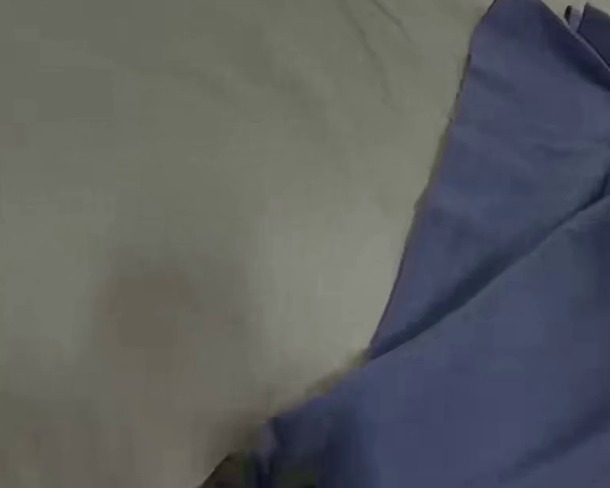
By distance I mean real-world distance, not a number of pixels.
point-to-point distance the spot at column 247, row 63–the spot at column 455, row 73: 0.13 m
farther from lens, the spot at column 455, row 73 or the spot at column 247, row 63: the spot at column 455, row 73
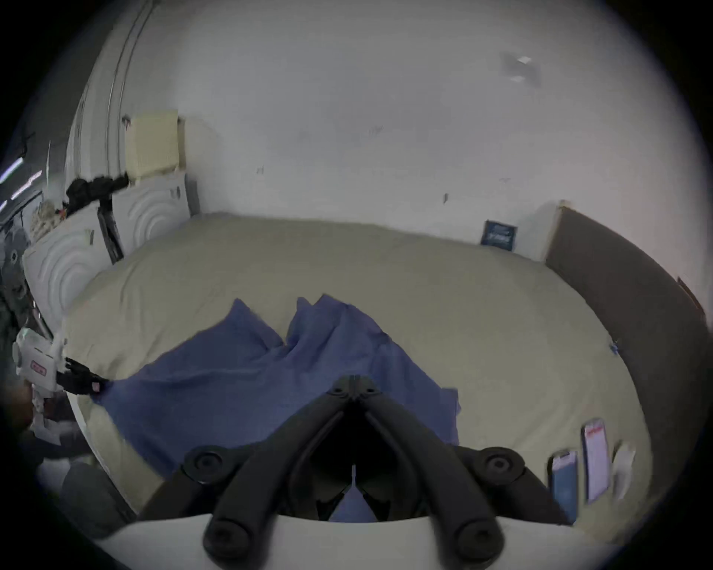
point-to-point distance the spot at column 262, row 274–the spot at column 441, row 364: 0.47 m
farther from lens, the spot at column 262, row 274 or the spot at column 285, row 406: the spot at column 262, row 274
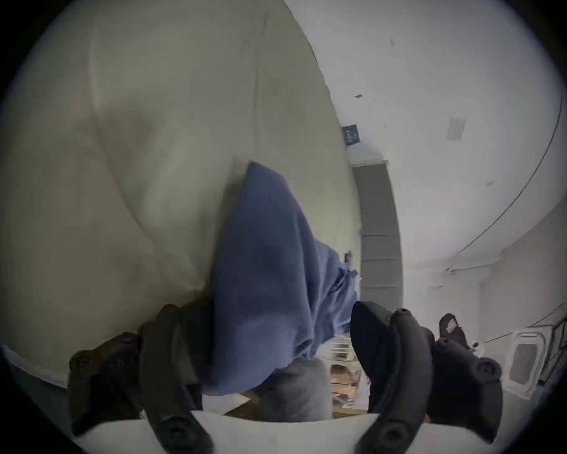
point-to-point distance the spot at column 292, row 117–the spot at column 356, row 266: 0.84 m
farther from lens, the spot at column 428, row 158 or the spot at column 432, row 240: the spot at column 432, row 240
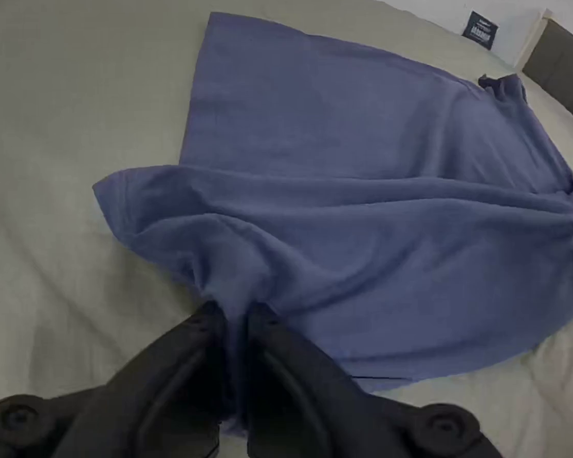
point-to-point distance the spot at column 93, row 154–the spot at column 45, row 40: 0.20 m
farther from lens, the spot at column 328, row 78 or the spot at column 16, row 282: the spot at column 328, row 78
